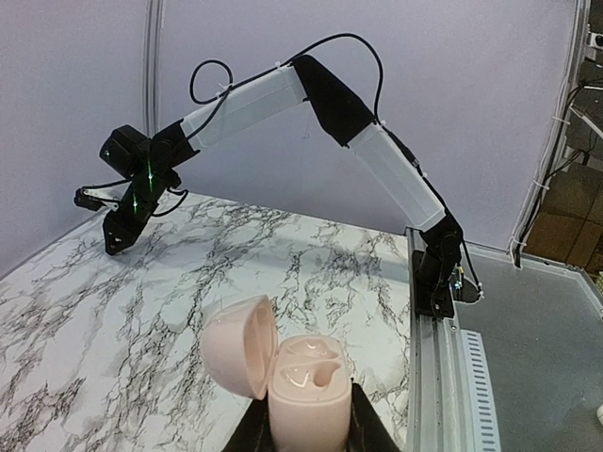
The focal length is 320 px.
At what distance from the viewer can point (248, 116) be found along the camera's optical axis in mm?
401

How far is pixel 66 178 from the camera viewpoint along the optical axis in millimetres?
557

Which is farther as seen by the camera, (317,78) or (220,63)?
(220,63)

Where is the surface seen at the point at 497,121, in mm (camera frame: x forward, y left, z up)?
(589, -420, 246)

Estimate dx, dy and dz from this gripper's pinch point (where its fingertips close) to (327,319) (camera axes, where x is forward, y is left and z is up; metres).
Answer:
(0.362, -0.029, -0.075)

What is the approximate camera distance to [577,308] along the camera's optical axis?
0.517m

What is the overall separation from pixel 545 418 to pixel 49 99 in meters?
1.011

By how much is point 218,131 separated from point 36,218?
1.530ft

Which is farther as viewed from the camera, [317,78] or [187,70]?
[187,70]

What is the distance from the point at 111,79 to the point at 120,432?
74.0cm

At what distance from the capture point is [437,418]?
31.6 cm

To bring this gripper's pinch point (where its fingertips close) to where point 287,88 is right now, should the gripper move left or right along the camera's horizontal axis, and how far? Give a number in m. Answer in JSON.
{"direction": "left", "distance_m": 0.026}

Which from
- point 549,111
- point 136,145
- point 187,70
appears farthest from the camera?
point 187,70

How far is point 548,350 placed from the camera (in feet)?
1.357

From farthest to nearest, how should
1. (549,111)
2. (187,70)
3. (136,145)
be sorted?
1. (187,70)
2. (549,111)
3. (136,145)

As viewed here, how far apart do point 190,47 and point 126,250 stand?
531mm

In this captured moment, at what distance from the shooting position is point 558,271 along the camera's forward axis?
647 mm

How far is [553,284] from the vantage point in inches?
23.37

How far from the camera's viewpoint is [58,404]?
25.5 cm

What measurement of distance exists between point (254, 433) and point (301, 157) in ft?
2.368

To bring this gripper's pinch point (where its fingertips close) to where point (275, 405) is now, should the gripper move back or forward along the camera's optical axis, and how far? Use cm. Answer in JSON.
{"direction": "back", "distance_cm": 2.5}

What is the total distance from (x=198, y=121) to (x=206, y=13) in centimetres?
46.4

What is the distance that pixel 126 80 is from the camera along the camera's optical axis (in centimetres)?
66.0

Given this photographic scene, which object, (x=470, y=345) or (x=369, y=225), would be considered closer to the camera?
(x=470, y=345)

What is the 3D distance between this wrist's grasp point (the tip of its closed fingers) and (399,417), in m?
0.295

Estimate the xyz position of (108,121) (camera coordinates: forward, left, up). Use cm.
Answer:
(64.8, 49.0, 27.2)

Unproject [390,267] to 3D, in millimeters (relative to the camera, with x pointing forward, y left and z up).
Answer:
(589, -159, -68)
